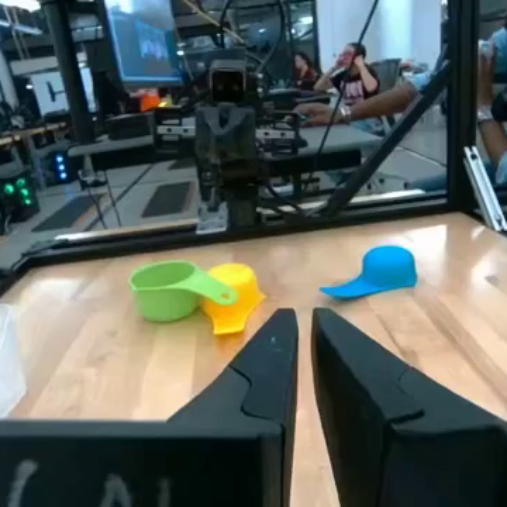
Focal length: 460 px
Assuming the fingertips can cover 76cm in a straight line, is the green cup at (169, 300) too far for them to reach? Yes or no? no
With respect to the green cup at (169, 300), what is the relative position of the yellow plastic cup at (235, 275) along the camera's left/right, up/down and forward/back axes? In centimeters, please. 7.3cm to the right; 2.8cm up; 2.0cm forward
